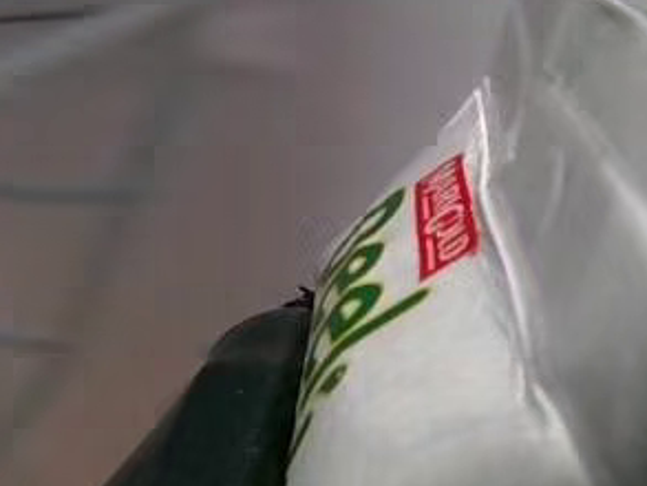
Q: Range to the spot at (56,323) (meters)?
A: Depth: 0.303 m.
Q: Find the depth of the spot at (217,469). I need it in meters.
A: Approximately 0.066 m.
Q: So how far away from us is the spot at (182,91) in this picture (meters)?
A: Somewhere near 0.236 m.
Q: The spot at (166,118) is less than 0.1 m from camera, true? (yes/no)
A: No
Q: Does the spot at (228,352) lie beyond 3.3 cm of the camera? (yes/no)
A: Yes
